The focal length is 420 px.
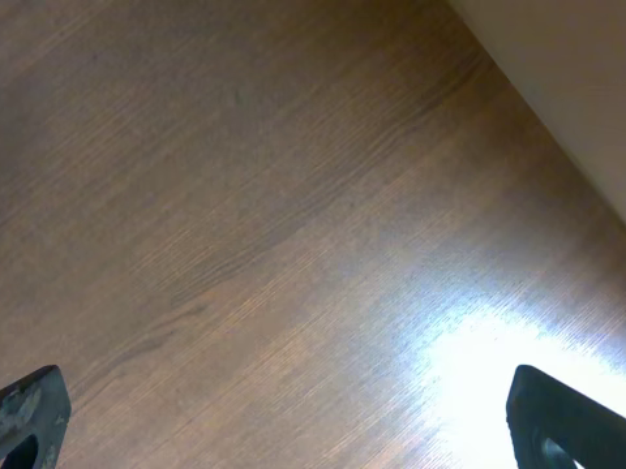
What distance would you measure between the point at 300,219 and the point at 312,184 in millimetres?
36

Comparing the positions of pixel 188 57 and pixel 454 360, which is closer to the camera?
pixel 188 57

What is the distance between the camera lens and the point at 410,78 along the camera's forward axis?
16.59 inches

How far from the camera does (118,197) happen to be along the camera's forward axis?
383mm

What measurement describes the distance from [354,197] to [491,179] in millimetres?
141

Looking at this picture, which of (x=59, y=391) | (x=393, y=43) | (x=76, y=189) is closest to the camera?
(x=59, y=391)

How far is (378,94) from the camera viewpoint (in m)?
0.417

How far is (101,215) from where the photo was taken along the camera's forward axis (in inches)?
15.00

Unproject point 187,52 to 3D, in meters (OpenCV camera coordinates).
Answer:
(-0.119, -0.172, 0.393)

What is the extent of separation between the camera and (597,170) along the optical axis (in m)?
0.426

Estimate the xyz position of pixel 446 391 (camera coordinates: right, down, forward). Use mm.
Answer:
(131, 155, 423)

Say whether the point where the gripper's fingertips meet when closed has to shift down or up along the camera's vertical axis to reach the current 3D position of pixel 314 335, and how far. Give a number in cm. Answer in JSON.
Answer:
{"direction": "down", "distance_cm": 6.2}

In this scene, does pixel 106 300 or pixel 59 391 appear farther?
pixel 106 300

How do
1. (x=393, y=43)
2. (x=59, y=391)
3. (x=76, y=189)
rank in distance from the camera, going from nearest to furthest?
(x=59, y=391) → (x=76, y=189) → (x=393, y=43)

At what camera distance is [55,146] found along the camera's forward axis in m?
0.376

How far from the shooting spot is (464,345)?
1.398 ft

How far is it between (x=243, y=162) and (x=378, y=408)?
0.271 metres

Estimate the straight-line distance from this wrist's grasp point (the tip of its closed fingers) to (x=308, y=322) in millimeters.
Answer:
315

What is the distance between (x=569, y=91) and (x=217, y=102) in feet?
1.046

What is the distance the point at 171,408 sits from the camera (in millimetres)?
388

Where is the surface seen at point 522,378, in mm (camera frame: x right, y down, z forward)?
(44, 31, 92)

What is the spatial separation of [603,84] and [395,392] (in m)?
0.323

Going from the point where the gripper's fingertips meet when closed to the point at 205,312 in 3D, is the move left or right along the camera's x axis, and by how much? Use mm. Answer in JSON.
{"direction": "left", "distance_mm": 96}

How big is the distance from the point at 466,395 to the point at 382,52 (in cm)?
34.9

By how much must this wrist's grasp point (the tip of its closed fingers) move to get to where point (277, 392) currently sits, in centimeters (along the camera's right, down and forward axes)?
(-3.0, 11.6, 30.6)

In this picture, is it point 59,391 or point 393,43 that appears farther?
point 393,43

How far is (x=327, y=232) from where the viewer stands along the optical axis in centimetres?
40.9
